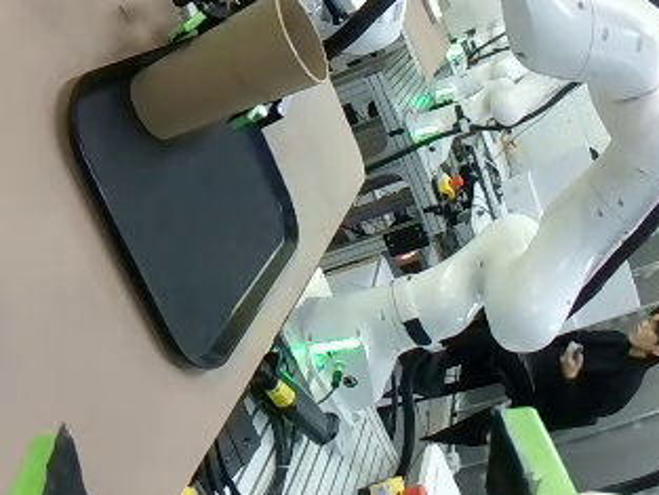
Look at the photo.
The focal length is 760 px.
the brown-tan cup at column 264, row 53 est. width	6.9 cm
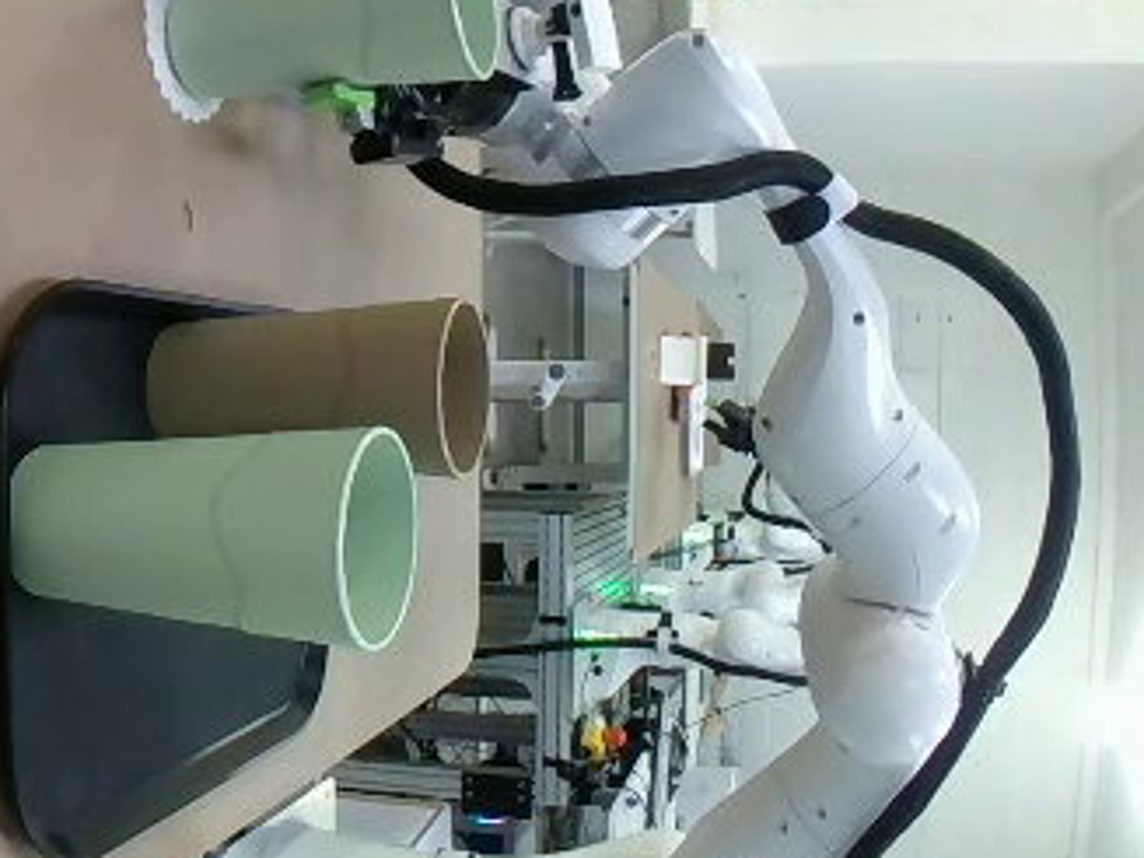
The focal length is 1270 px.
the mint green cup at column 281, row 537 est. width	6.7 cm
